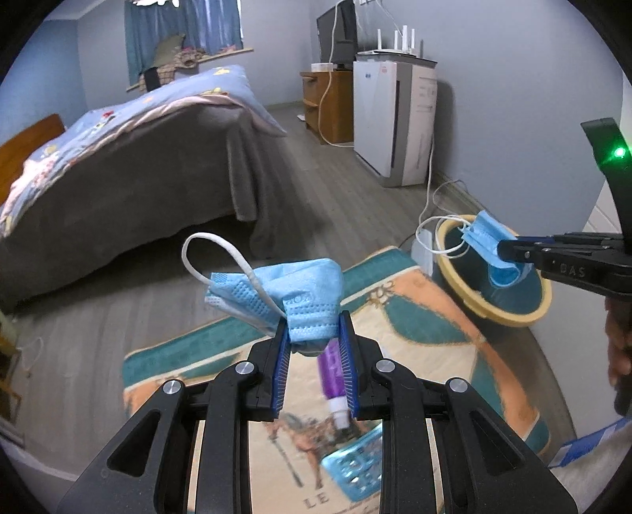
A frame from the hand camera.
1. How far from the camera would you say the point at 115,259 is? Roughly is fine.
0.79 metres
2. Which is nearer in depth, the point at 436,96 or the point at 292,440?
the point at 292,440
3. Looking at this photo, what's the depth of the point at 281,452? Roughly is fine.
0.21 metres
4. So how far away from us is the point at 504,390 in this picture? Roughly is fine.
0.22 metres
5. How far off is the point at 292,171 from the point at 504,390? Roughly is fine.
1.22 metres
6. For the point at 292,171 and the point at 420,260, how much farther from the camera is the first? Roughly is fine.
0.53 metres
7. how far is the point at 115,259 from the point at 281,452 in real life
Roughly is fine.
1.05 metres
